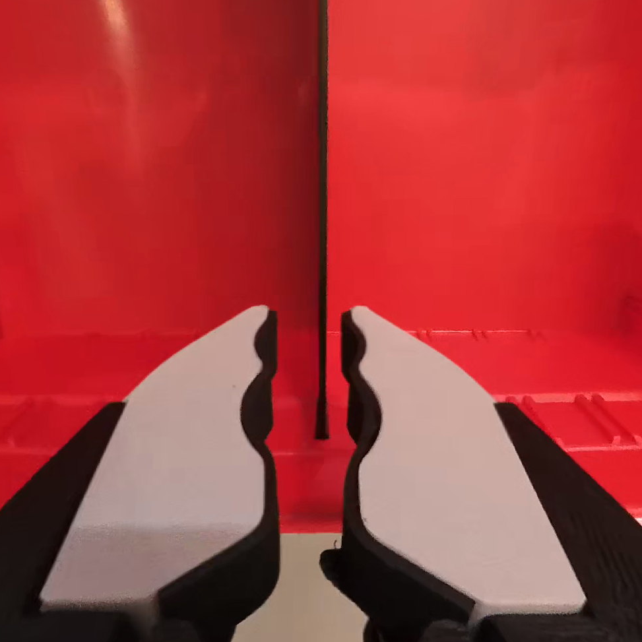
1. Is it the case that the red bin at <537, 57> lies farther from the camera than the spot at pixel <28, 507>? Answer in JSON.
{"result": true}
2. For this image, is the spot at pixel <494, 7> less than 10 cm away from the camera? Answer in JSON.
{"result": false}
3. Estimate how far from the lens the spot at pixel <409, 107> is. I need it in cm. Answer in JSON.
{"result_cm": 19.5}
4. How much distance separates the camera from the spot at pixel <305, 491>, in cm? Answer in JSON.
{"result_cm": 14.0}
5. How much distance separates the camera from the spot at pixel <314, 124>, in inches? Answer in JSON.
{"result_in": 7.7}
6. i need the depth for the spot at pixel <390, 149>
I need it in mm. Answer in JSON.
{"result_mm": 199}
